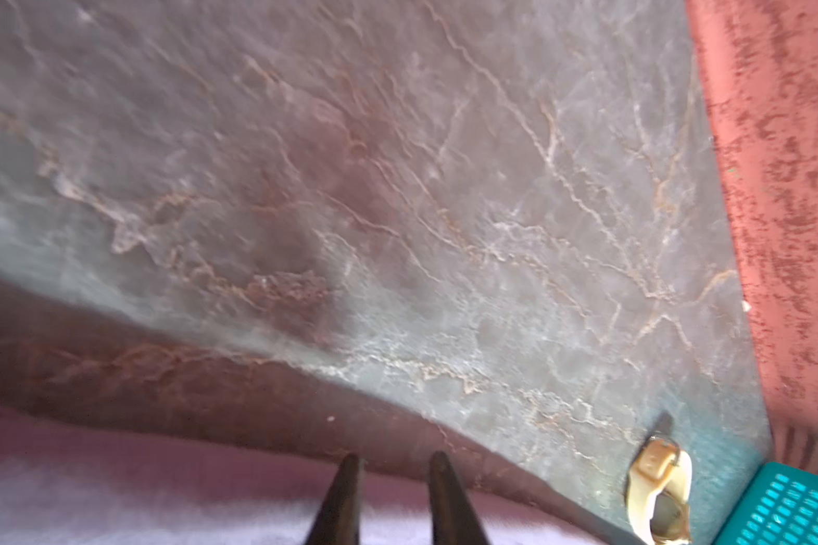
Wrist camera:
The cream watch strap near (662, 466) lies to the gripper's right.
The camera sees the cream watch strap near (662, 466) at a depth of twenty-three centimetres.
